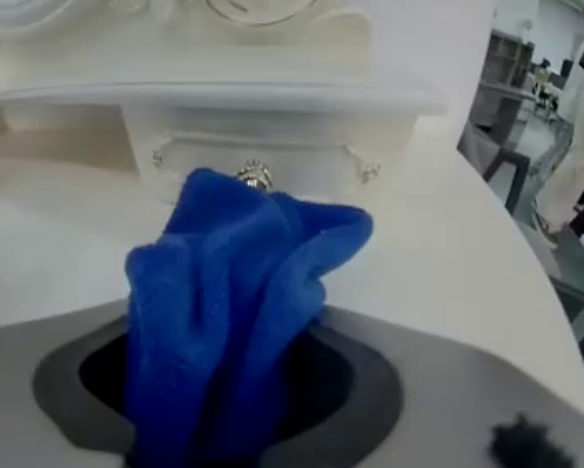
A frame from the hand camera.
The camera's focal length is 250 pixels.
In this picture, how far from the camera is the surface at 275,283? 83 mm
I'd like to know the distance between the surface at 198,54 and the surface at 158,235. 170 mm
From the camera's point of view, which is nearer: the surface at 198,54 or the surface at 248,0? the surface at 248,0
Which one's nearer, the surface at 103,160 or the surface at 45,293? the surface at 45,293
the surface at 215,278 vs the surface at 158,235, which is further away the surface at 158,235
